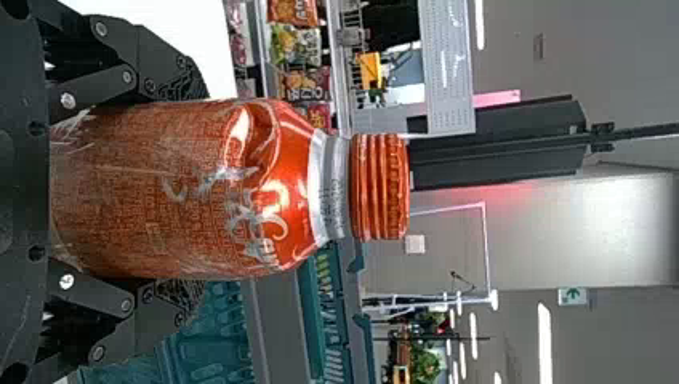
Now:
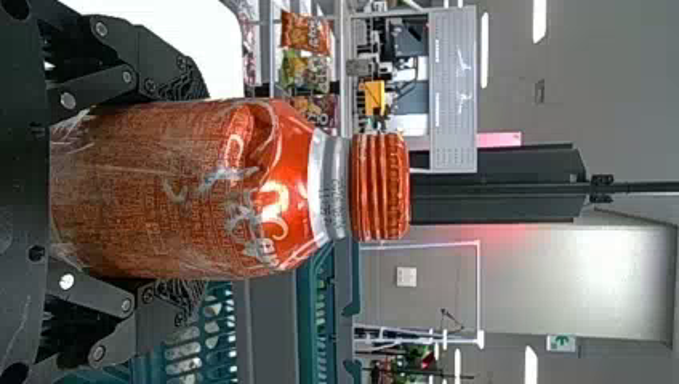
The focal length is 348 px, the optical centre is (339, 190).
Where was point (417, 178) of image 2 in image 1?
[415, 143]
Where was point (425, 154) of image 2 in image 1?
[422, 119]
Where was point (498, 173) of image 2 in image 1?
[497, 131]
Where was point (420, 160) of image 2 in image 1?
[418, 125]
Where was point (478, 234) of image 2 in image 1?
[481, 195]
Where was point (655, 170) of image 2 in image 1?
[659, 116]
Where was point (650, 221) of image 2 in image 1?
[655, 168]
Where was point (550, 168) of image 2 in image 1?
[549, 122]
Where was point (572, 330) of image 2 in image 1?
[581, 282]
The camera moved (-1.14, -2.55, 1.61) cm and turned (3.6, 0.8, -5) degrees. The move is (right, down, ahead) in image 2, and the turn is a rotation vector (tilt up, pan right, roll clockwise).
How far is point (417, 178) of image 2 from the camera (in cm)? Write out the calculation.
Match in image 1: (415, 143)
Lens distortion: small
Corrected for the turn = (415, 143) rotated by (-3.6, -0.8, 5) degrees = (412, 172)
Disparity in y = 172 - 178 = -6 px, too small to triangulate
Depth: about 149.0 cm
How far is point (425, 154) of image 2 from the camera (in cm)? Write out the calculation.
Match in image 1: (422, 119)
Lens distortion: small
Corrected for the turn = (422, 119) rotated by (-3.6, -0.8, 5) degrees = (421, 149)
Disparity in y = 149 - 154 = -5 px, too small to triangulate
Depth: about 159.1 cm
